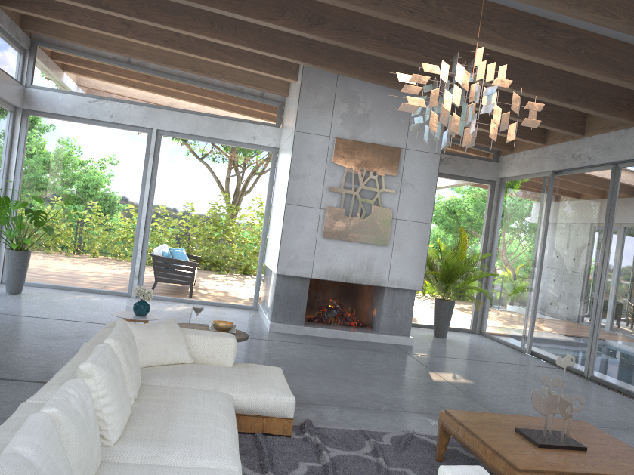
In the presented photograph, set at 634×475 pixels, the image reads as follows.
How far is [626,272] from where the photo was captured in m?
7.86

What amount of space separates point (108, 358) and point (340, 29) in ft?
16.3

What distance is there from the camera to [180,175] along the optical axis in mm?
10800

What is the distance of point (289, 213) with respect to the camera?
8917 mm

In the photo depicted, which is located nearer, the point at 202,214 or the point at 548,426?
the point at 548,426

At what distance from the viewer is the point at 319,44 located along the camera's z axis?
831 cm

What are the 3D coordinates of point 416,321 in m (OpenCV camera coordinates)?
(1.72, 1.44, 11.46)

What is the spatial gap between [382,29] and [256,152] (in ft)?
13.8

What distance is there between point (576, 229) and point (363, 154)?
10.2 feet

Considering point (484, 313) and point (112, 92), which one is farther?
point (484, 313)

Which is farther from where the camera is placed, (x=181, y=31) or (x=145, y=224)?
(x=145, y=224)

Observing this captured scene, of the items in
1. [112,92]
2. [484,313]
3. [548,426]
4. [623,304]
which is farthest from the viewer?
[484,313]

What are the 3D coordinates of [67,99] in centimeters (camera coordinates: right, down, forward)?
(-382, -212, 1045)

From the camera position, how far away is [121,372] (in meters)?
3.31

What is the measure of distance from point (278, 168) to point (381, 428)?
20.6 ft

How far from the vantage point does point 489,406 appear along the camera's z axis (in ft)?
19.9

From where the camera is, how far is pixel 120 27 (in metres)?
8.99

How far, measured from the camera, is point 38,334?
6862 mm

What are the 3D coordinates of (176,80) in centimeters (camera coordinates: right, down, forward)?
(-222, -248, 1072)

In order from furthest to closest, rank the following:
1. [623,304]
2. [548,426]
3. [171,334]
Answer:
[623,304] → [171,334] → [548,426]

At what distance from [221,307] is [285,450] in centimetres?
675

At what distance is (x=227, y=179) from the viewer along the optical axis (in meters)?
10.9

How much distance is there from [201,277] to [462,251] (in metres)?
4.19
